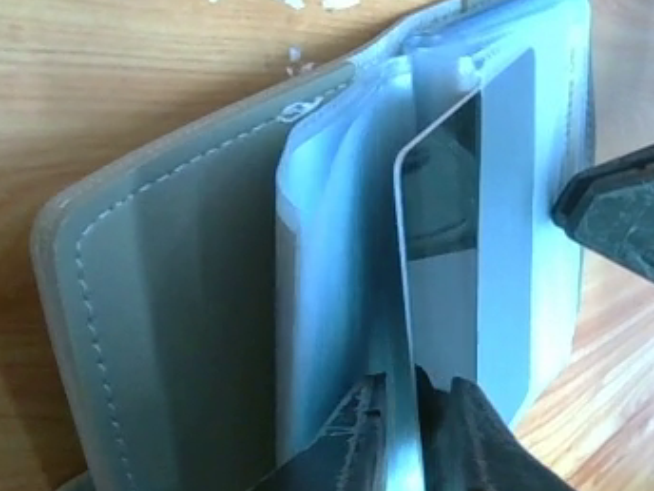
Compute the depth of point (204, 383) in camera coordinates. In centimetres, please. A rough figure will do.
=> 12
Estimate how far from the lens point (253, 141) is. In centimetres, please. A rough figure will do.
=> 12
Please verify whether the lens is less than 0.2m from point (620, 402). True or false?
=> false
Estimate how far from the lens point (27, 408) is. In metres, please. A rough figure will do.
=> 0.10
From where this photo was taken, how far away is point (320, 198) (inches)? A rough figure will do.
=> 4
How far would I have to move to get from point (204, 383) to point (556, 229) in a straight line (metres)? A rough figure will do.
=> 0.10
